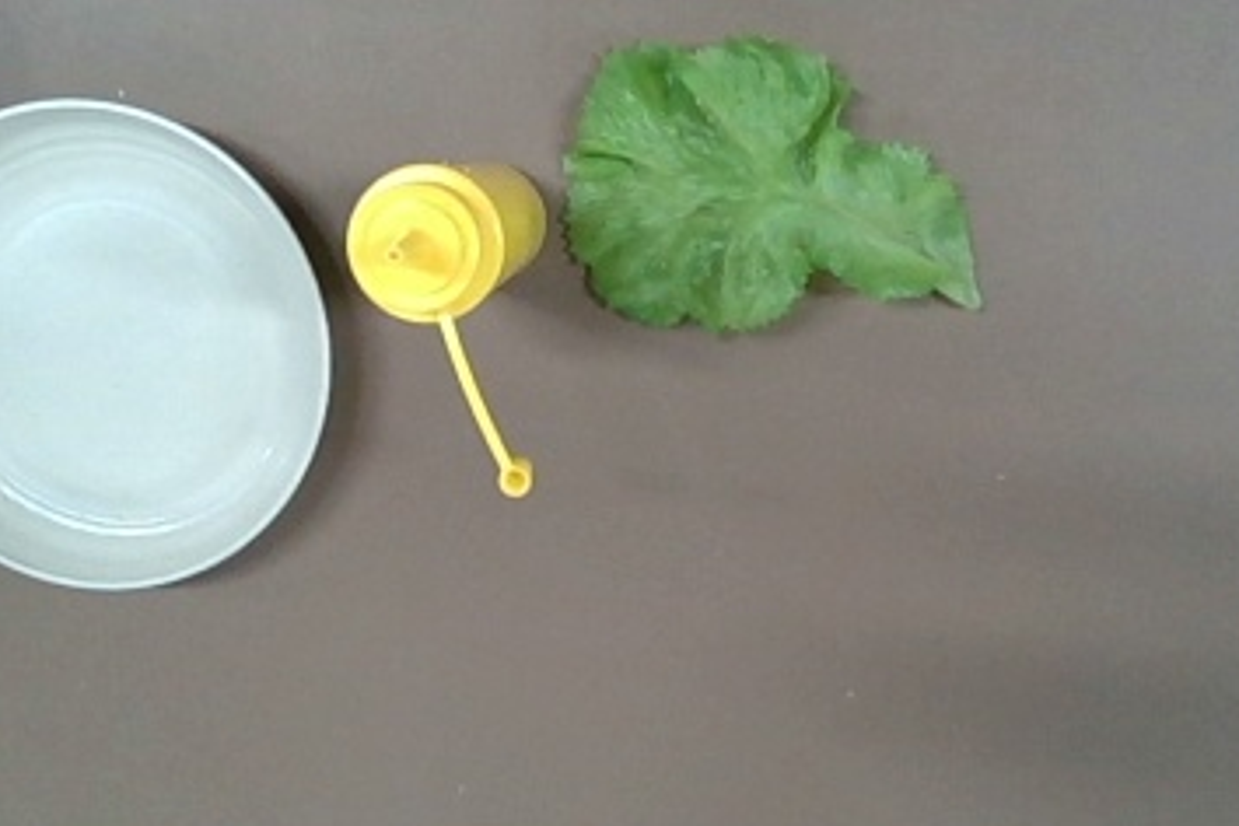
Question: Planning a pinch grasp on the green lettuce leaf: how wide is it? Give it in cm.
Answer: 14.7 cm

Question: Which has more distance from the camera: the yellow squeeze bottle or the beige plate?
Answer: the beige plate

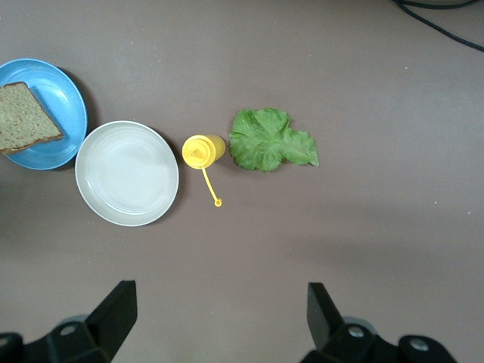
Question: Planning a pinch grasp on the ruffled green lettuce leaf: how wide is it? Give it in cm.
Answer: 14.4 cm

